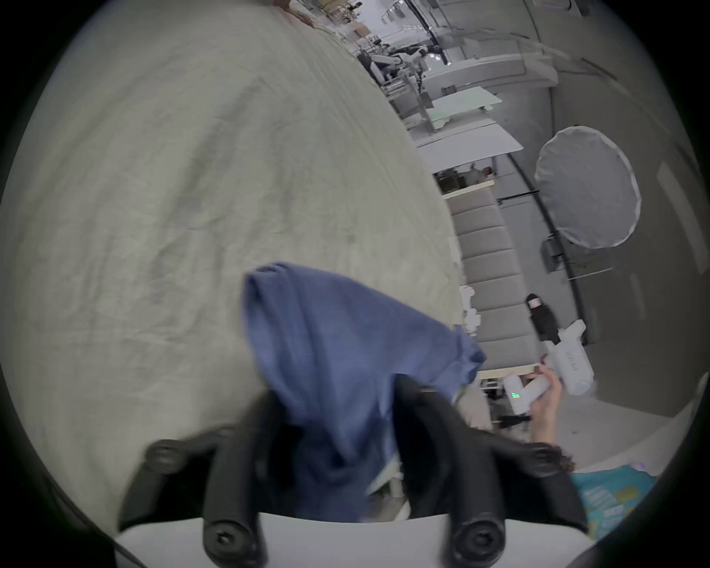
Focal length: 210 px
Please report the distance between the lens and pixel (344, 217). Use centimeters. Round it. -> Roughly 21 cm
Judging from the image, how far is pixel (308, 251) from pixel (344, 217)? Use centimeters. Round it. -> Roughly 7 cm
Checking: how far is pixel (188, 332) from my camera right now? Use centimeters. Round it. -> Roughly 8 cm
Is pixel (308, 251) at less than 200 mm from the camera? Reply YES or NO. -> YES
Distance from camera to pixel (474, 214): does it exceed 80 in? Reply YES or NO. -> NO
